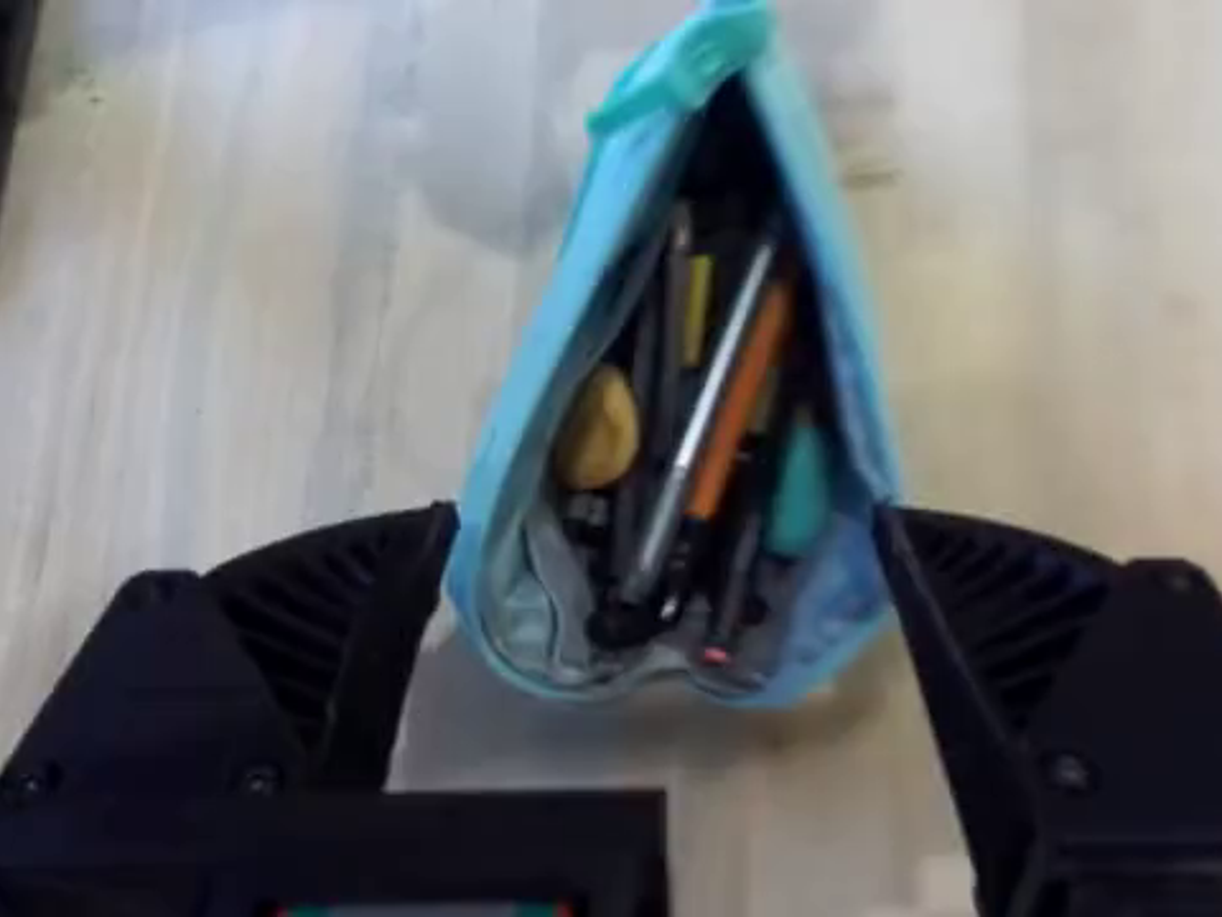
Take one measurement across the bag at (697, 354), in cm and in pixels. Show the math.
True size ≈ 9.4 cm
Edge pixels: (525, 336), (877, 373)
Size in pixels = sqrt((877 - 525)^2 + (373 - 336)^2) = 354 px
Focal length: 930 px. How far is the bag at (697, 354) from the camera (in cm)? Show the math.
Depth = focal length * true size / size in pixels = 930 * 9.4 / 354 = 24.7 cm
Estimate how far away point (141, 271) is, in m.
0.344
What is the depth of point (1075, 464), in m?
0.326
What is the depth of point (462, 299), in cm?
34.0
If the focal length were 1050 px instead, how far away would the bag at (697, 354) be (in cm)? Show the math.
Depth = focal length * true size / size in pixels = 1050 * 9.4 / 354 = 27.9 cm
